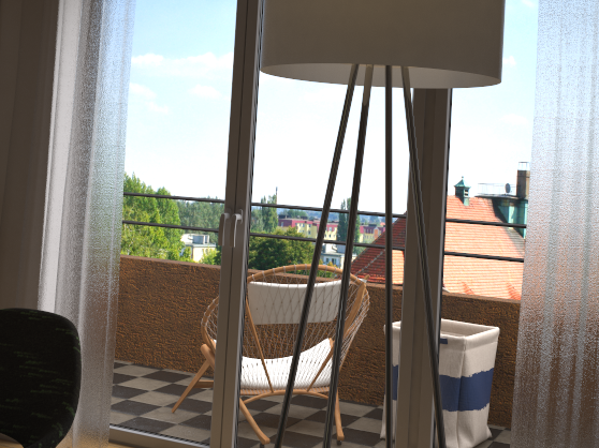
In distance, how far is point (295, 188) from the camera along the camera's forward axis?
3.86 m

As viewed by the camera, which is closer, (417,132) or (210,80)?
(417,132)

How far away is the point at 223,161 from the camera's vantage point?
13.1 ft

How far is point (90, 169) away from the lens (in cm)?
388

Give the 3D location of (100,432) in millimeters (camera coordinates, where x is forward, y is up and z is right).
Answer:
(3932, -831, -800)

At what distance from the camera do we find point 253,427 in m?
3.97

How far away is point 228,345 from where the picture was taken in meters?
4.00

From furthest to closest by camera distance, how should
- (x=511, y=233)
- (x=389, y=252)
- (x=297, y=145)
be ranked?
1. (x=297, y=145)
2. (x=511, y=233)
3. (x=389, y=252)

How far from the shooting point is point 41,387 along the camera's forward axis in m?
2.40

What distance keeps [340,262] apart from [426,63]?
2244mm

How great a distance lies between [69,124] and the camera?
401 centimetres

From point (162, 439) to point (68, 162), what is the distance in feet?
4.07

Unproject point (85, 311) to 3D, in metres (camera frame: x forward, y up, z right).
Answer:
(3.91, -0.35, -0.87)

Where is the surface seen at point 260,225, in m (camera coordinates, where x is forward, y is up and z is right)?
(3.93, 0.00, -0.16)

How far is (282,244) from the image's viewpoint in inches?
153

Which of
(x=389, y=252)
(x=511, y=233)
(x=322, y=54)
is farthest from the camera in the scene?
(x=511, y=233)

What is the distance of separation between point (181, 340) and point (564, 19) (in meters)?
2.06

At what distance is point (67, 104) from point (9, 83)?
0.37 m

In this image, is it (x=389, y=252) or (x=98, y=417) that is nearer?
(x=389, y=252)

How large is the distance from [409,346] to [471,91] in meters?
0.99

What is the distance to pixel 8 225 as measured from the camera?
4.10 metres

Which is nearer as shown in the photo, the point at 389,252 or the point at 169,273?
the point at 389,252

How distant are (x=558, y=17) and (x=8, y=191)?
2.39m
